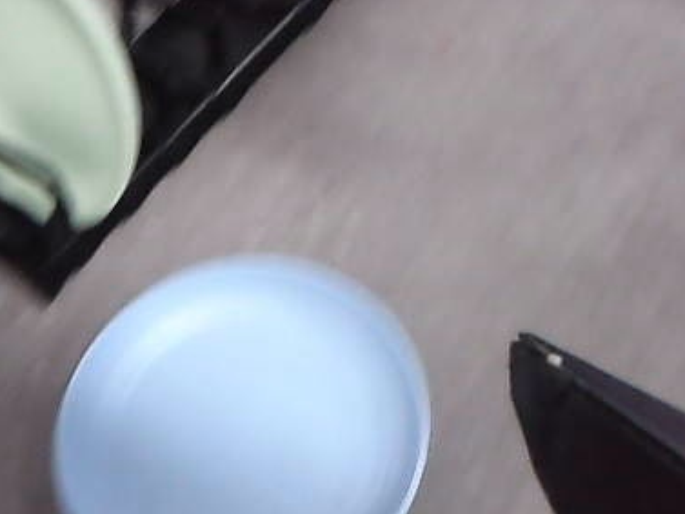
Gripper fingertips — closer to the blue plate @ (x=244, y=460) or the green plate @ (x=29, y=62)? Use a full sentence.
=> The jaws are nearer to one of the blue plate @ (x=244, y=460) and the green plate @ (x=29, y=62), namely the blue plate.
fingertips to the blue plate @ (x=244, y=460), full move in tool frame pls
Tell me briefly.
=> Move 0.1 inches right, 8.5 inches down and 9.9 inches forward.
